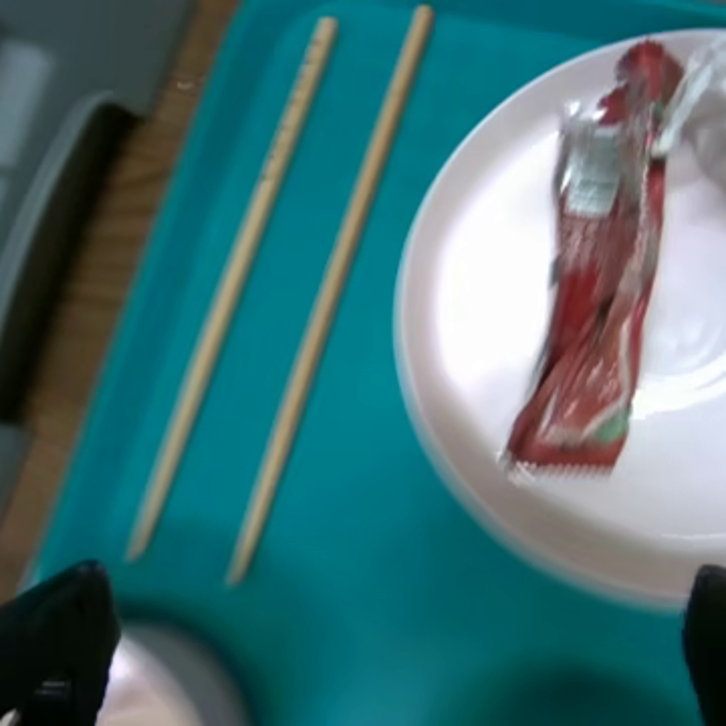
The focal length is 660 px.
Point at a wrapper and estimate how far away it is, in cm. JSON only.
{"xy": [575, 414], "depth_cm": 21.9}
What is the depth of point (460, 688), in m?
0.23
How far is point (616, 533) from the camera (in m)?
0.22
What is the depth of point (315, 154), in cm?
27.2
